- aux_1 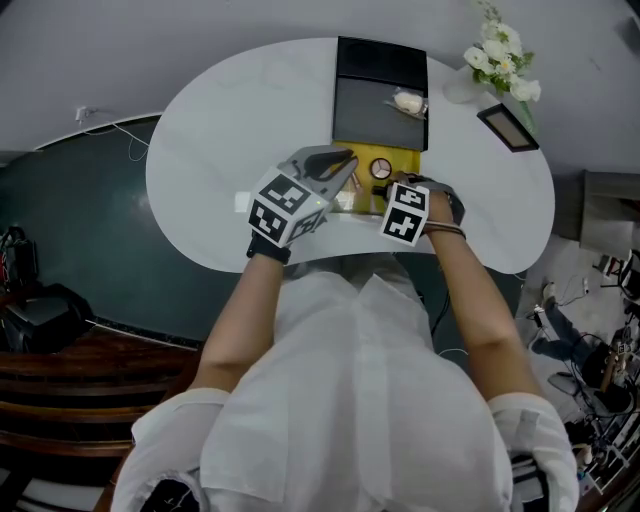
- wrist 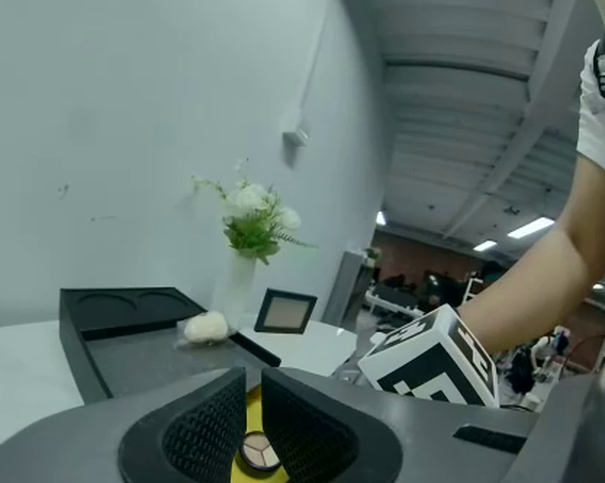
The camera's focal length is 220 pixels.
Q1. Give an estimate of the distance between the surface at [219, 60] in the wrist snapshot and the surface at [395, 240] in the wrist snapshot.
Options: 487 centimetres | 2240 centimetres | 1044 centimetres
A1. 487 centimetres

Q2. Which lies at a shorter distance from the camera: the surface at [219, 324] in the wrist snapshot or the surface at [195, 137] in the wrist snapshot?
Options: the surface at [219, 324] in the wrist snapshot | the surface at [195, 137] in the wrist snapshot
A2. the surface at [219, 324] in the wrist snapshot

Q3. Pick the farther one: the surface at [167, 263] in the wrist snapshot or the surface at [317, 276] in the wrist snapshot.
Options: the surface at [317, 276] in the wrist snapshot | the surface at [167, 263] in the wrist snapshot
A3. the surface at [317, 276] in the wrist snapshot

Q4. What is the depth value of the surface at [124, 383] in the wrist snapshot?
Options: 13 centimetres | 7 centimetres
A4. 13 centimetres

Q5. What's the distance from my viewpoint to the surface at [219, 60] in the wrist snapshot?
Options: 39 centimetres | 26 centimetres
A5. 39 centimetres

